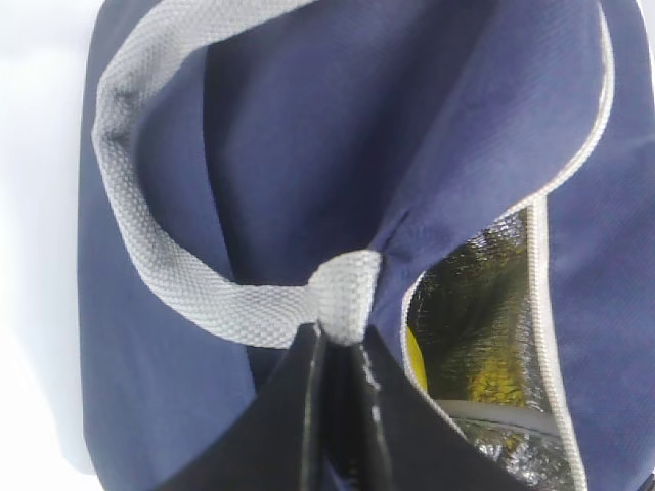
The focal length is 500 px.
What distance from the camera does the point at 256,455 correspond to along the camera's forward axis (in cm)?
6.8

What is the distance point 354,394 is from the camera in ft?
0.309

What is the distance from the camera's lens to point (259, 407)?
0.081 meters

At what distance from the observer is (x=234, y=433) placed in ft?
0.242

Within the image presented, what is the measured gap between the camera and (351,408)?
0.097 meters

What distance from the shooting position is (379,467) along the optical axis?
0.220 ft

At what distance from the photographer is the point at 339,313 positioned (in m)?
0.106
